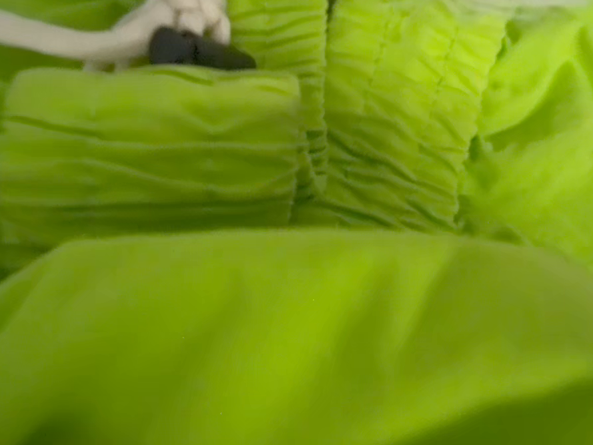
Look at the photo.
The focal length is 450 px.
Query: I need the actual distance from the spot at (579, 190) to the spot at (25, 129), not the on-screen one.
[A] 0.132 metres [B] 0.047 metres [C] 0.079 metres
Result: [A] 0.132 metres
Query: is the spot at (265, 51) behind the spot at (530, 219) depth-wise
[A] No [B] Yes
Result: [A] No
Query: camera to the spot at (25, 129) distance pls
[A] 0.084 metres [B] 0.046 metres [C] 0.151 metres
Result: [A] 0.084 metres
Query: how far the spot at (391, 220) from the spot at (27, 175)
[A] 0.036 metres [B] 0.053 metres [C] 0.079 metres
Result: [C] 0.079 metres
